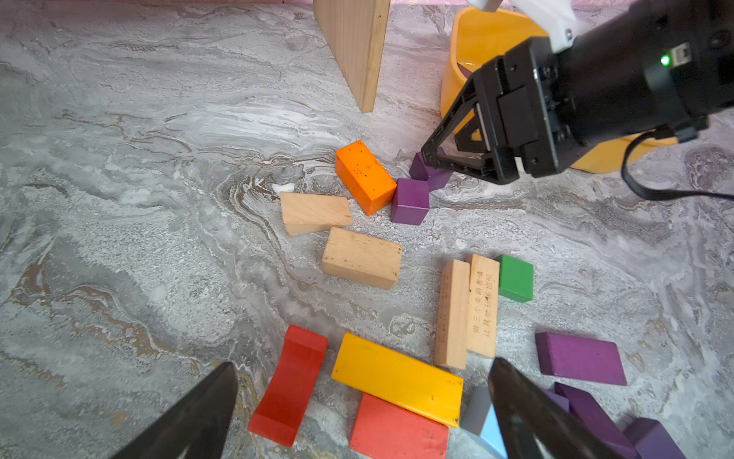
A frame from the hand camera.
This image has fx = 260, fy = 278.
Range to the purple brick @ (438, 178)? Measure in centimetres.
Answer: The purple brick @ (438, 178) sits 25.0 cm from the camera.
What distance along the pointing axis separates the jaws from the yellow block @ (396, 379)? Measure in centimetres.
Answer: The along-axis distance from the fingertips to the yellow block @ (396, 379) works out to 5.2 cm.
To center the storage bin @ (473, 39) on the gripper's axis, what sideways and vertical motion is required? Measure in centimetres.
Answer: The in-plane displacement from the gripper axis to the storage bin @ (473, 39) amounts to 14.2 cm right and 13.9 cm up.
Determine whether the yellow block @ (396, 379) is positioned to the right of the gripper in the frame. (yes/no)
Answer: Yes.
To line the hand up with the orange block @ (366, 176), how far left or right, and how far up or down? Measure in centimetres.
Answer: To face the orange block @ (366, 176) head-on, the hand should translate 0.2 cm right and 2.0 cm up.
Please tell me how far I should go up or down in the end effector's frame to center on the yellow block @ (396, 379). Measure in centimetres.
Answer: The TCP, moving up or down in the gripper frame to center on the yellow block @ (396, 379), needs to go 8.2 cm down.
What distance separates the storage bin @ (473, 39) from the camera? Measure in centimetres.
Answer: The distance between the camera and the storage bin @ (473, 39) comes out to 33.4 cm.
